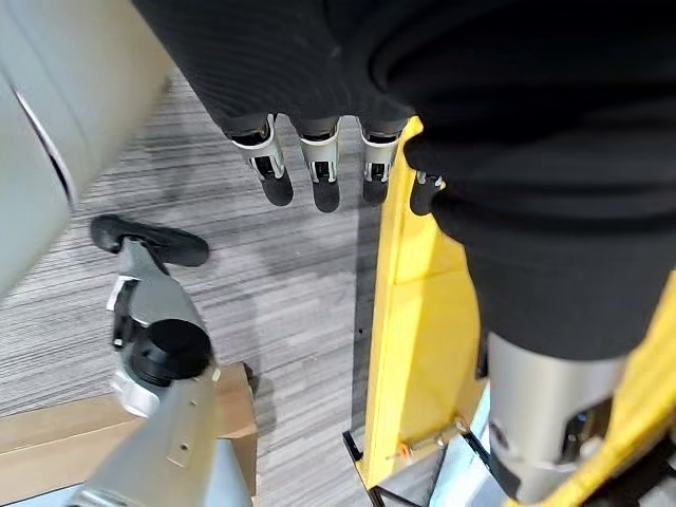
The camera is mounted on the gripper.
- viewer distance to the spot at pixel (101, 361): 63.4 centimetres
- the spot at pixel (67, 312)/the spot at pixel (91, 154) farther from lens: The spot at pixel (67, 312)
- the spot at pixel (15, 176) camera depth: 13.1 centimetres
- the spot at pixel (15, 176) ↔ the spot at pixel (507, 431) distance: 19.2 centimetres
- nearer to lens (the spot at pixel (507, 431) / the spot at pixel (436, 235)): The spot at pixel (507, 431)
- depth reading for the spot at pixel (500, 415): 7.7 centimetres
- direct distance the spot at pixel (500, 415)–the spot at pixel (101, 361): 76.1 centimetres
